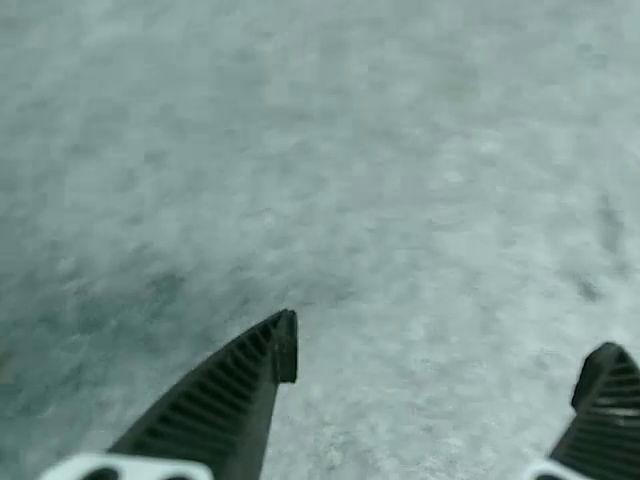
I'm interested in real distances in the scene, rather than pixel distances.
Q1. Please give distance of the spot at 69,108 from the spot at 141,350.
A1. 107 mm

Q2. I'd like the distance from the camera to the spot at 279,74.
A2. 198 mm

Q3. I'd like the distance from the camera to the spot at 558,165.
A3. 207 mm

Q4. Where along the depth axis is the spot at 239,192, counting from the camera?
A4. 194 mm

Q5. From this vantage point, how far off is the spot at 352,33?
A5. 202 mm

